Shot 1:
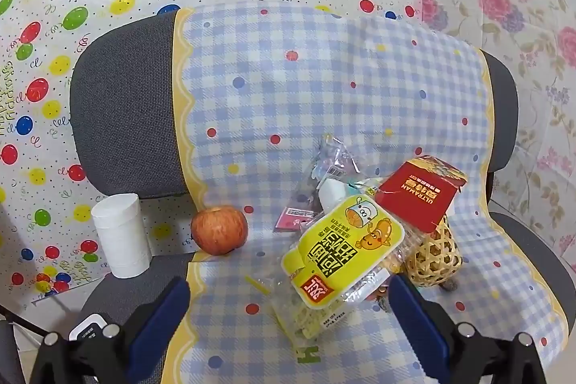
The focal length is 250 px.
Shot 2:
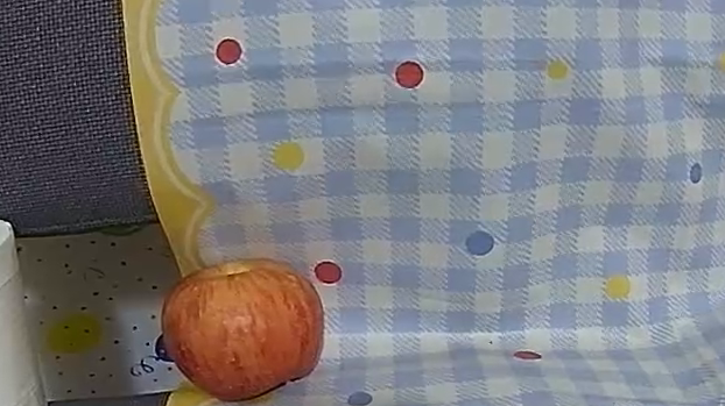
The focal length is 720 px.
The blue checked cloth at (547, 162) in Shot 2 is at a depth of 35.6cm.
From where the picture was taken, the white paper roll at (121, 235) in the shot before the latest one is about 26.7cm away.
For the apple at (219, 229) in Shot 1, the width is 8.2cm.
